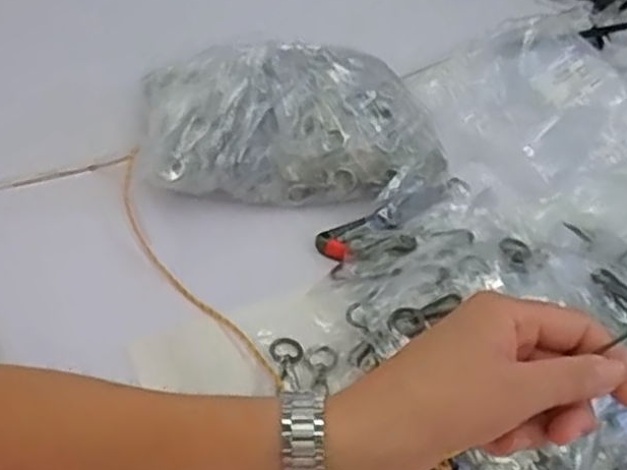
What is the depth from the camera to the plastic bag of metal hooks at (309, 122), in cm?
58.8
